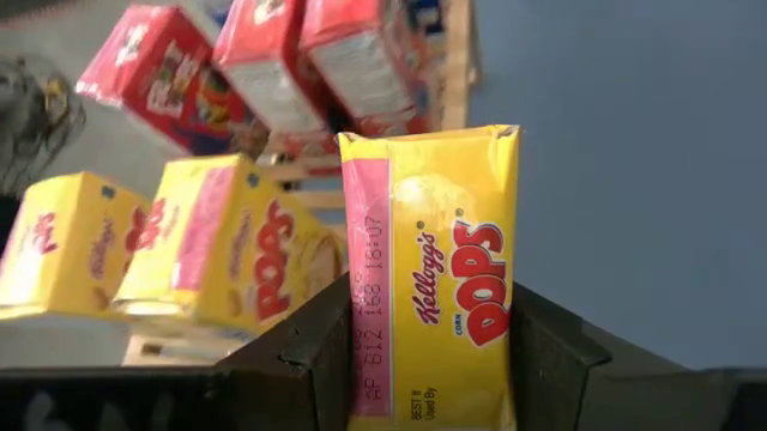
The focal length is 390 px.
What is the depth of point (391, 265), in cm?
7.9
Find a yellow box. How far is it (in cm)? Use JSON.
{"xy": [78, 225], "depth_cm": 19.0}
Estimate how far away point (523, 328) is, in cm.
7.7
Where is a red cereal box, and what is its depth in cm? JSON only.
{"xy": [150, 76], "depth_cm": 23.2}
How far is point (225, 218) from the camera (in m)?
0.163
